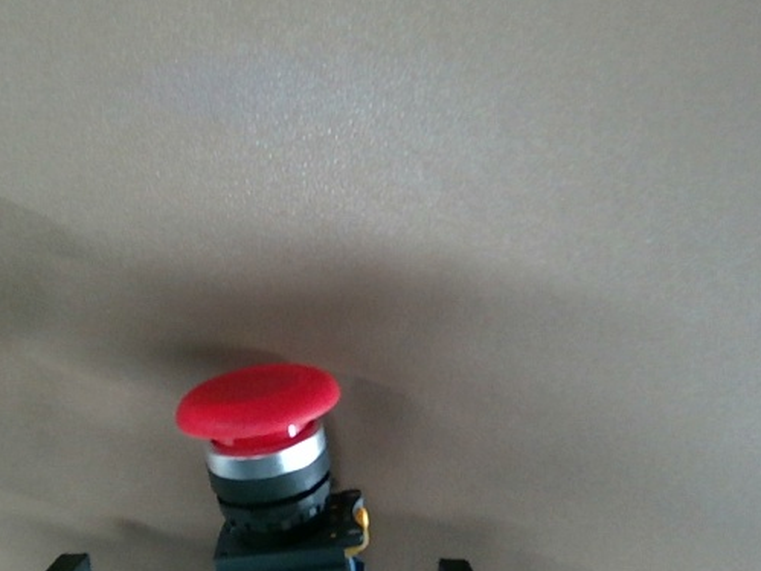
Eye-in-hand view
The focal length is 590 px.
Give me the longest visible dimension of the red button. In centimetres, please. Roughly is fine. Answer: 4 cm
Along the viewing direction, how far away is the red button? In centimetres, please. Roughly is fine. Answer: 13 cm
